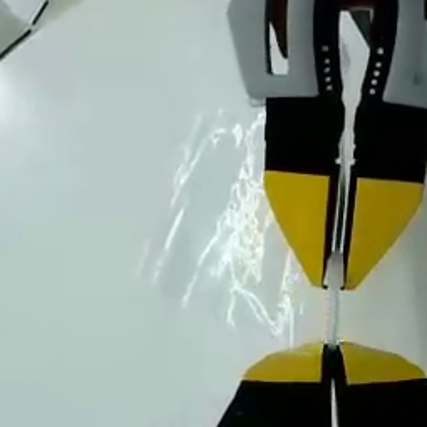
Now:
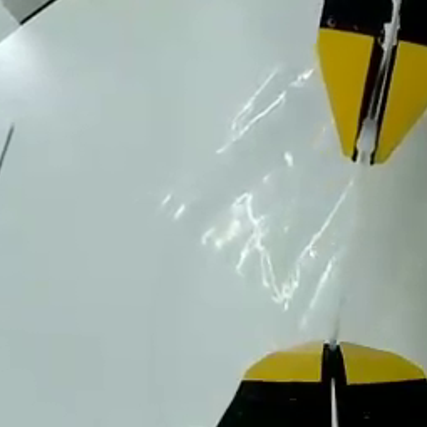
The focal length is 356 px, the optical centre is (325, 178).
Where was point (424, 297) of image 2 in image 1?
[400, 335]
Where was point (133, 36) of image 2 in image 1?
[98, 79]
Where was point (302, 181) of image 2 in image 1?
[271, 227]
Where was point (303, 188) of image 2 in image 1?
[273, 234]
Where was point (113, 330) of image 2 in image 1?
[105, 382]
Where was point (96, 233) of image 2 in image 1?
[78, 287]
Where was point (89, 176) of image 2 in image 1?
[67, 229]
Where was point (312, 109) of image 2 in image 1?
hidden
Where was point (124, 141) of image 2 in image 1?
[97, 192]
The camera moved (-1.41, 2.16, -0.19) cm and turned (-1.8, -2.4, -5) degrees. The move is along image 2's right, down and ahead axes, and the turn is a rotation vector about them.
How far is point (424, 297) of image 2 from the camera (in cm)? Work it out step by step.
Match in image 1: (400, 335)
Lens distortion: too large to triangulate
Estimated depth ≈ 20.4 cm
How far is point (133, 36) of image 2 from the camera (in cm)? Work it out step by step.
Match in image 1: (98, 79)
Lens distortion: too large to triangulate
Estimated depth ≈ 40.4 cm
